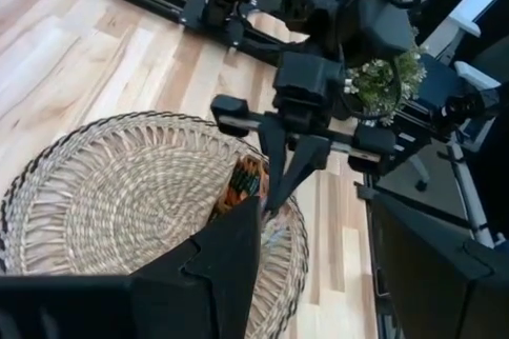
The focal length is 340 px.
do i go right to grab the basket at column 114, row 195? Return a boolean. False
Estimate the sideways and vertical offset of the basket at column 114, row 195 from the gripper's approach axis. Left: 0.232 m, down: 0.141 m.
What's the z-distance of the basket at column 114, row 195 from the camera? Approx. 0.428 m.
